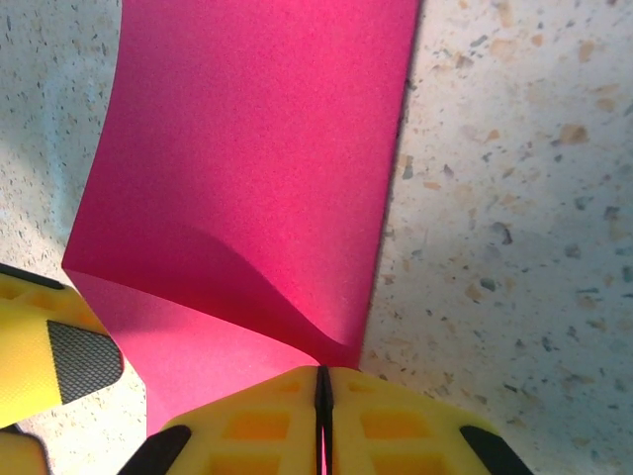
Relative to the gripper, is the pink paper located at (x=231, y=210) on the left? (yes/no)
yes

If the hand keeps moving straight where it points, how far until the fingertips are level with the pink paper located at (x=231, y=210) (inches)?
1.2 in

